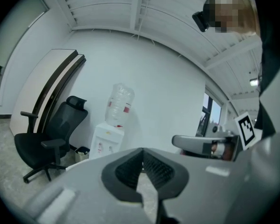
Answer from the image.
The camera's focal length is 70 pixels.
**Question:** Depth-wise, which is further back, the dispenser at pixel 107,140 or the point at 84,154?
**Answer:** It would be the point at 84,154.

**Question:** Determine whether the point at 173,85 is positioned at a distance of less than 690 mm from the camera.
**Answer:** No

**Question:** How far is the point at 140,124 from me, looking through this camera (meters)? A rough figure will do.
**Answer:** Somewhere near 1.16 m.

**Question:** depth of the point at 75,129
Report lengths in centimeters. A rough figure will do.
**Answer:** It's about 96 cm away.

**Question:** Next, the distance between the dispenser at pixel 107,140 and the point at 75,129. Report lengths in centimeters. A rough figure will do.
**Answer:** Somewhere around 84 cm.

